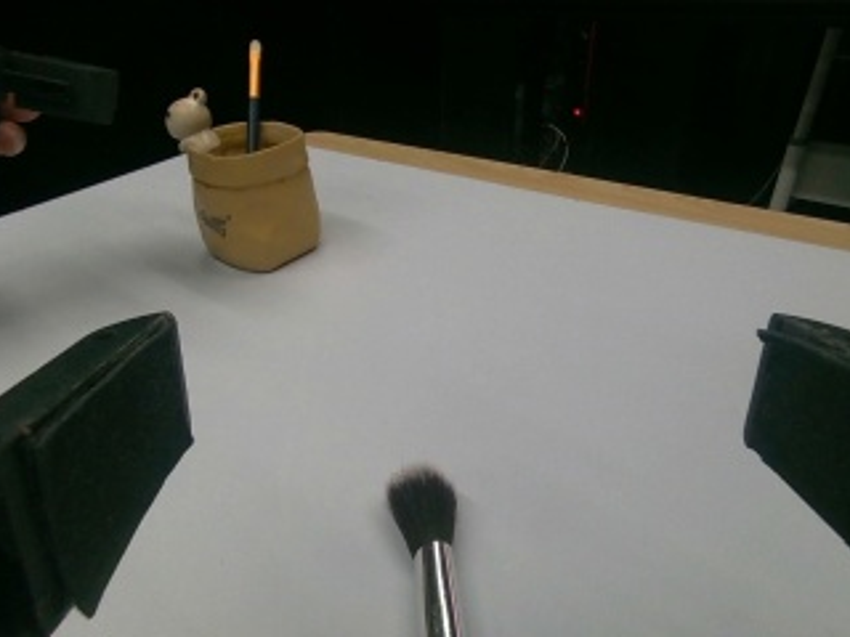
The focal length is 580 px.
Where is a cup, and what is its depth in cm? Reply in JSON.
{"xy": [253, 187], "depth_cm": 34.0}
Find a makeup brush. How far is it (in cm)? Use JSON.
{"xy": [421, 492], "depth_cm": 19.2}
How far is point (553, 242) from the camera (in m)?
0.379
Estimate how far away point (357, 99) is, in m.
1.596
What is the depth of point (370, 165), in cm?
53.3
